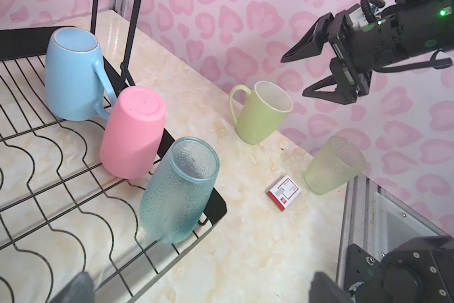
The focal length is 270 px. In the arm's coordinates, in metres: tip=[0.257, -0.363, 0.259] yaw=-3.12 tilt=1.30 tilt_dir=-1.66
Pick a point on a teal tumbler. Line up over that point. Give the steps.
Teal tumbler: at (179, 189)
Where the gripper would land: below the picture
Error right in the picture ≈ 0.025 m
Error up in the picture ≈ 0.131 m
Picture right, in the arm's axes = (cos(yaw), sin(yaw)) = (cos(-3.12), sin(-3.12)) = (-1.000, -0.022)
Picture up, in the arm's axes = (-sin(yaw), cos(yaw)) = (0.022, -1.000)
Move = error right × picture right + error up × picture up = 0.025 × (-1.000, -0.022) + 0.131 × (0.022, -1.000) = (-0.022, -0.132) m
New position = tip + move = (0.257, -0.363) + (-0.022, -0.132) = (0.235, -0.495) m
Length of the move = √((-0.022)² + (-0.132)²) = 0.134 m
Lined up already (within 0.02 m)? 0.134 ≥ 0.02, so no
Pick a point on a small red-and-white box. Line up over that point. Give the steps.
Small red-and-white box: at (283, 192)
Where the gripper would land: below the picture
Error right in the picture ≈ 0.251 m
Error up in the picture ≈ 0.253 m
Picture right, in the arm's axes = (cos(yaw), sin(yaw)) = (cos(-3.12), sin(-3.12)) = (-1.000, -0.022)
Picture up, in the arm's axes = (-sin(yaw), cos(yaw)) = (0.022, -1.000)
Move = error right × picture right + error up × picture up = 0.251 × (-1.000, -0.022) + 0.253 × (0.022, -1.000) = (-0.245, -0.259) m
New position = tip + move = (0.257, -0.363) + (-0.245, -0.259) = (0.012, -0.622) m
Length of the move = √((-0.245)² + (-0.259)²) = 0.357 m
Lined up already (within 0.02 m)? 0.357 ≥ 0.02, so no
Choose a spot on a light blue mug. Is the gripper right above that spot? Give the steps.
Light blue mug: at (72, 78)
Where the gripper would land: below the picture
Error right in the picture ≈ -0.127 m
Error up in the picture ≈ 0.273 m
Picture right, in the arm's axes = (cos(yaw), sin(yaw)) = (cos(-3.12), sin(-3.12)) = (-1.000, -0.022)
Picture up, in the arm's axes = (-sin(yaw), cos(yaw)) = (0.022, -1.000)
Move = error right × picture right + error up × picture up = -0.127 × (-1.000, -0.022) + 0.273 × (0.022, -1.000) = (0.133, -0.270) m
New position = tip + move = (0.257, -0.363) + (0.133, -0.270) = (0.390, -0.633) m
Length of the move = √(0.133² + (-0.270)²) = 0.301 m
Lined up (within 0.02 m)? 0.301 ≥ 0.02, so no
